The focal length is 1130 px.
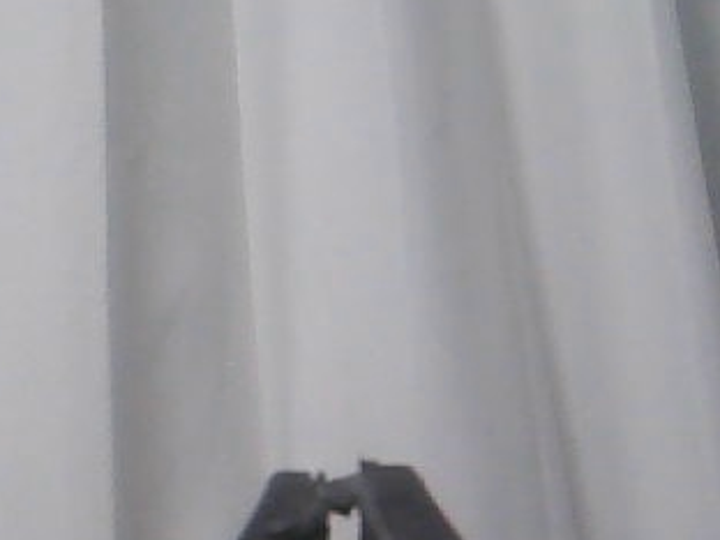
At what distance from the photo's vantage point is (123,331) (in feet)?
2.140

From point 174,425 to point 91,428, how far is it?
0.051 m

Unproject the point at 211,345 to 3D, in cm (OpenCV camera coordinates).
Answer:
(-9.0, 4.5, 68.2)

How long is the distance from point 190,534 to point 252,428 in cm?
7.1

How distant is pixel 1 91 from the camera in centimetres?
66.7

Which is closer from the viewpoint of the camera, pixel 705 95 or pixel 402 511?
pixel 402 511

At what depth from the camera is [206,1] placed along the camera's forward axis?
704mm

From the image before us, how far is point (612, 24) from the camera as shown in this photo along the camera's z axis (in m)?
0.726

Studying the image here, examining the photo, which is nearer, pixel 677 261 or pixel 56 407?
pixel 56 407

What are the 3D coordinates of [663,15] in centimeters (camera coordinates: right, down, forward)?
(18.9, -15.9, 71.7)

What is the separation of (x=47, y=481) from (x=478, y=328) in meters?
0.267

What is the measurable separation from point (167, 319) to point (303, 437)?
10.8 centimetres

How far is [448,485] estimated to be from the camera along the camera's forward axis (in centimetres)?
67.0

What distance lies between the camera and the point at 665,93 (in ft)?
2.344

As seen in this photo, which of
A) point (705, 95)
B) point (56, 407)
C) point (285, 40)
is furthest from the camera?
point (705, 95)

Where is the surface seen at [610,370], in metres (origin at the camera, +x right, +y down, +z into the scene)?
(0.154, 0.062, 0.704)

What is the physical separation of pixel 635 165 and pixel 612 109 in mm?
38

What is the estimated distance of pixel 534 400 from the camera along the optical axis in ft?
2.287

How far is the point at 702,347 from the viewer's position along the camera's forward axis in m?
0.702

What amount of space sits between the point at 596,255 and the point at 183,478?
28.8cm

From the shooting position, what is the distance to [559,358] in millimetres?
708

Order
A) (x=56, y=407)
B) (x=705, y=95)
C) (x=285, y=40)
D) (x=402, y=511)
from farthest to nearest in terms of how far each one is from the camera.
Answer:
(x=705, y=95)
(x=285, y=40)
(x=56, y=407)
(x=402, y=511)
